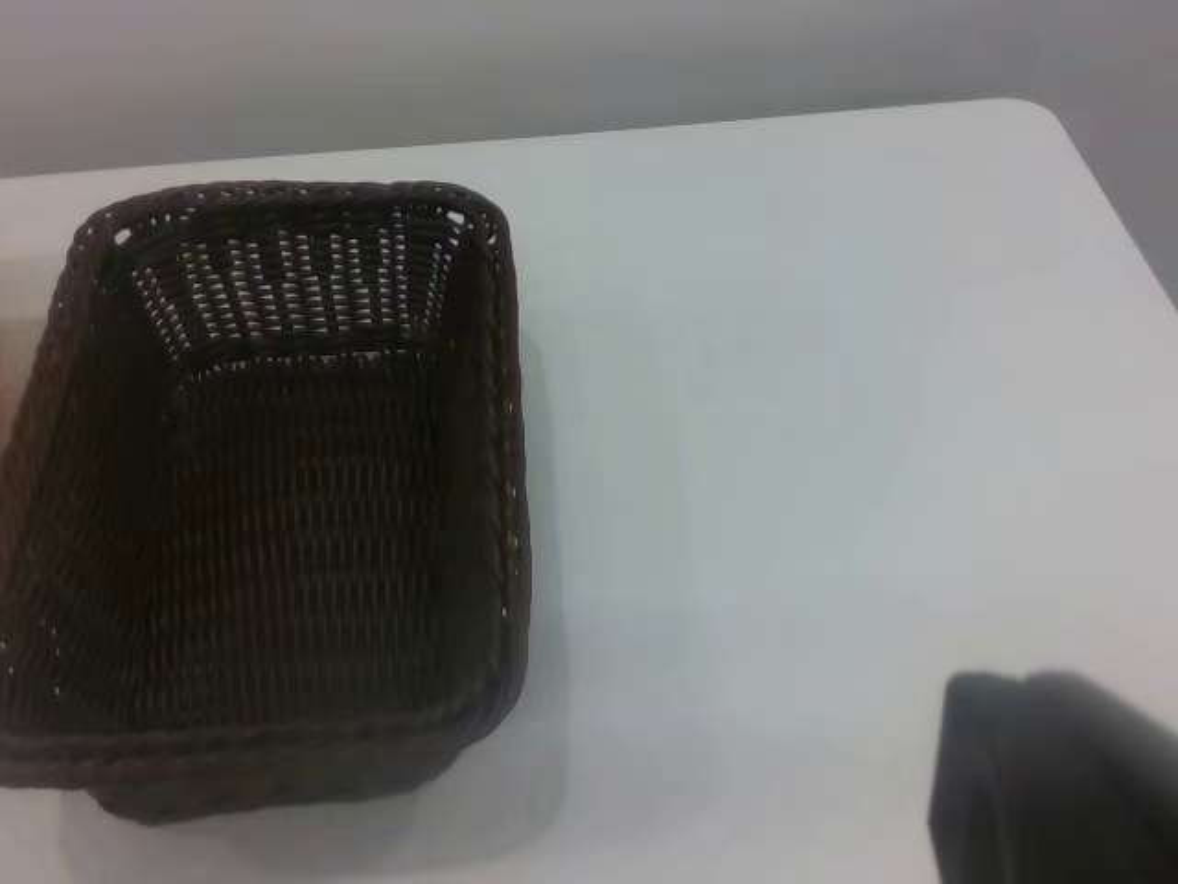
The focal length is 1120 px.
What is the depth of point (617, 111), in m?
0.810
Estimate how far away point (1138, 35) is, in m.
0.799
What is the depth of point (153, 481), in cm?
54.5
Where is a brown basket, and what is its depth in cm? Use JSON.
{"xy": [264, 511], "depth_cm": 53.9}
